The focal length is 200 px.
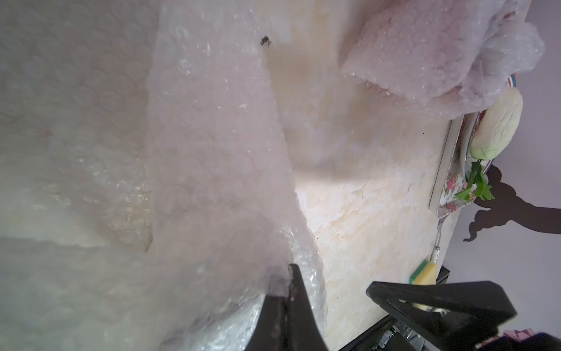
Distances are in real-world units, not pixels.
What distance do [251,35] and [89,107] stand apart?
0.344 feet

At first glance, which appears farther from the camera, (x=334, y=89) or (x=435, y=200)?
(x=435, y=200)

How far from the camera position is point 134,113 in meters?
0.116

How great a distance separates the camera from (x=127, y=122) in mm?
116

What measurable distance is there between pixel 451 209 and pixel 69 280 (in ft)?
1.868

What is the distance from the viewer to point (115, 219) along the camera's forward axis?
0.412 ft

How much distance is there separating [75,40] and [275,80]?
11.5 centimetres

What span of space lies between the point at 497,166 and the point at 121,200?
2.453 feet

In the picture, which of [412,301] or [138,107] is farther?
[412,301]

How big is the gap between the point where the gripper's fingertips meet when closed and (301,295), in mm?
24

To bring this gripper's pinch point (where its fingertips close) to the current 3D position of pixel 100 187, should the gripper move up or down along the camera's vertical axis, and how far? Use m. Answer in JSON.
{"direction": "up", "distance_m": 0.041}

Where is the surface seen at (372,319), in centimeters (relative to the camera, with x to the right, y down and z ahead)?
(17.8, 27.1, 38.0)

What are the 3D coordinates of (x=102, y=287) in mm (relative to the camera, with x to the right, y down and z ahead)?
(-118, 72, 129)

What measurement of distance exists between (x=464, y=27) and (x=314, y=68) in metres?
0.098

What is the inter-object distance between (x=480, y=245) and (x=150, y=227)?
0.753m

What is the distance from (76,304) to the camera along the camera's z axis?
0.123m

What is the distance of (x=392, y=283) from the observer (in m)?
0.144

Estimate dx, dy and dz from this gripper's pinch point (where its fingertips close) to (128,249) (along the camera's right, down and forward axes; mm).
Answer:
(-104, 0, 39)

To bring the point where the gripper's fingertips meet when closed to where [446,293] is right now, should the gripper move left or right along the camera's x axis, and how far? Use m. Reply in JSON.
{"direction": "right", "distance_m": 0.112}

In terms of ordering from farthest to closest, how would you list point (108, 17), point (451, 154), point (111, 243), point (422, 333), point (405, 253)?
1. point (405, 253)
2. point (451, 154)
3. point (422, 333)
4. point (111, 243)
5. point (108, 17)

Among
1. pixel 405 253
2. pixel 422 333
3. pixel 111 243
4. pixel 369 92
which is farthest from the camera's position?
pixel 405 253

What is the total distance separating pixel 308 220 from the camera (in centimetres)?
21.8

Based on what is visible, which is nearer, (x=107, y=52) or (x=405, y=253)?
(x=107, y=52)

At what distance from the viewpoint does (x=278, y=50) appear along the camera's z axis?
150 millimetres

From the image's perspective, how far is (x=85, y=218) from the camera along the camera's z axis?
0.118 meters

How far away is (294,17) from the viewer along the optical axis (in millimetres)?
151

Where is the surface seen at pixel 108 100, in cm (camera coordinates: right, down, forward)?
(-9.6, -3.7, 10.9)
